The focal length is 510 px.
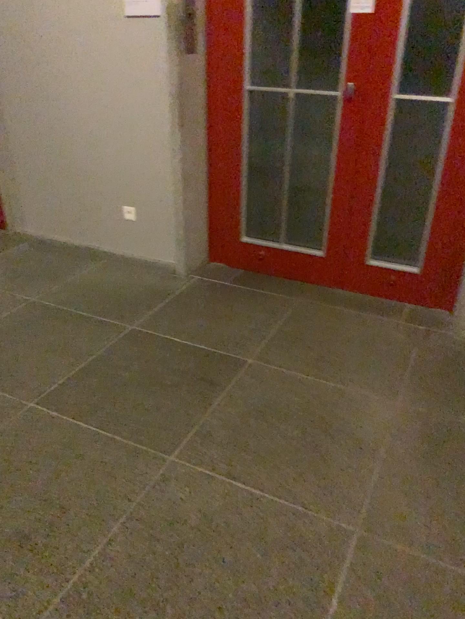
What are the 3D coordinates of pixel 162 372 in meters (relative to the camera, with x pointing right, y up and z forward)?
(-0.31, -0.31, 2.31)

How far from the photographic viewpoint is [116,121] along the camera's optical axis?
2.95m

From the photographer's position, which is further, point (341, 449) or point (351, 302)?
point (351, 302)

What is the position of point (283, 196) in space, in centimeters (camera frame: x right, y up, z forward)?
(30, 62, 300)

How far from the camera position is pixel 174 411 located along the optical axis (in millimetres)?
2078

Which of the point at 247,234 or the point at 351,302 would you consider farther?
the point at 247,234

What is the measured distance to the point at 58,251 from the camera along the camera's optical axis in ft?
11.6

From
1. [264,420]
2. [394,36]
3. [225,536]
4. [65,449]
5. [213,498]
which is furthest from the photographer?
[394,36]

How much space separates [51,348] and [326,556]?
5.22 feet

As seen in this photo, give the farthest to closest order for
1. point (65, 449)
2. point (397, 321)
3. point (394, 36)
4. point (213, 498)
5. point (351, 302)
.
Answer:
point (351, 302), point (397, 321), point (394, 36), point (65, 449), point (213, 498)

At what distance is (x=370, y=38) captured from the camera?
2.44 metres

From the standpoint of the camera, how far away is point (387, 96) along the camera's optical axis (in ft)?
8.21

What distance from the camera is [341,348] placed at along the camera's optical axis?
2.49 meters

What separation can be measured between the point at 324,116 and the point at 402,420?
5.20 feet

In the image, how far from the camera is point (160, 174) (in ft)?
9.77

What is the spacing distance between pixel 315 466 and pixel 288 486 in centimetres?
14

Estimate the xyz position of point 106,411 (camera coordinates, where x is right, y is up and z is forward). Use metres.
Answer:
(-0.50, -0.44, 2.07)

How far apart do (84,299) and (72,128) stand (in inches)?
42.0

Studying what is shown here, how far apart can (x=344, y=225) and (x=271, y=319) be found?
2.26 ft

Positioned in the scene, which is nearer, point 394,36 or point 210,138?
point 394,36

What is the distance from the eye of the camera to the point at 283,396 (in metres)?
2.17

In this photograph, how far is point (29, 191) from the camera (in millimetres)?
3508

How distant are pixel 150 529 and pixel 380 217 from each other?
1979 mm
